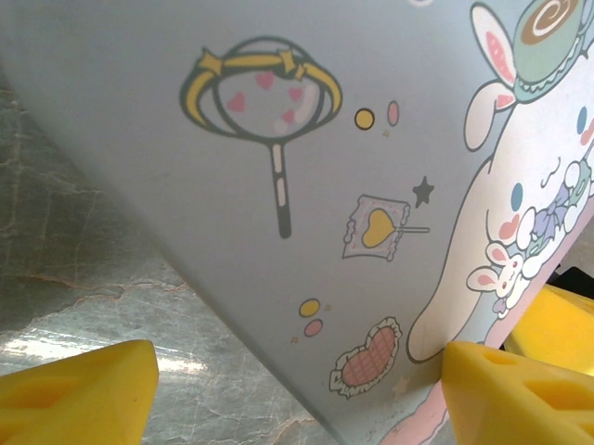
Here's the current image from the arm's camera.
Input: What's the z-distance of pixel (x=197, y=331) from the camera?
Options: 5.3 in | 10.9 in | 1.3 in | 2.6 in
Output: 5.3 in
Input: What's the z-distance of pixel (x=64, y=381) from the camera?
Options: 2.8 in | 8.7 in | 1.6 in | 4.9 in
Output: 2.8 in
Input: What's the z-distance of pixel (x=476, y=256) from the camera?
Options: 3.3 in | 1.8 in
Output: 3.3 in
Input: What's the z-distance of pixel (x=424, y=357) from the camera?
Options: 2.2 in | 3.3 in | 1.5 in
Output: 3.3 in
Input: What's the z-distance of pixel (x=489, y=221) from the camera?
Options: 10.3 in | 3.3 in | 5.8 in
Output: 3.3 in
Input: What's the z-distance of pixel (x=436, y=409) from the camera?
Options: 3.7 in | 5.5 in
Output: 3.7 in
